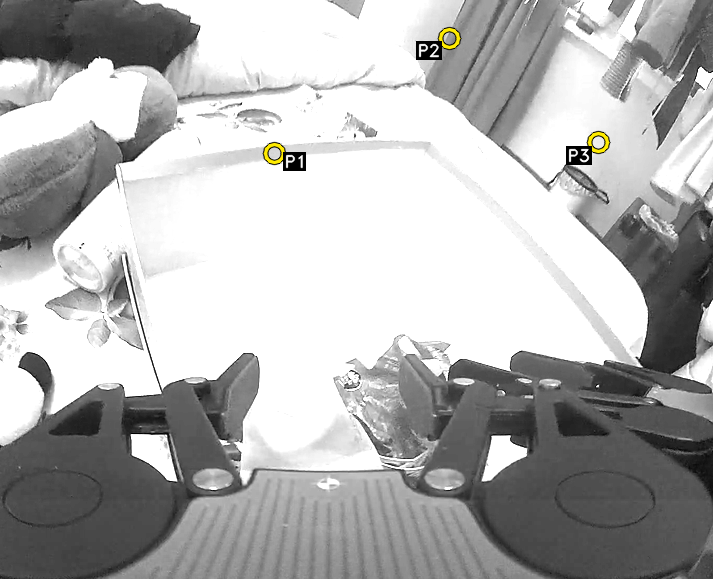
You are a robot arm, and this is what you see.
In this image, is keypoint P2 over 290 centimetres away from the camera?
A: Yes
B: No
B
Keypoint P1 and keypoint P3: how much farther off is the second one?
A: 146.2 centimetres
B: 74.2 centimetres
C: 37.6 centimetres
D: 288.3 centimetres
A
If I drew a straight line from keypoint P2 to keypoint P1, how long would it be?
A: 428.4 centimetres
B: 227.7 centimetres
B
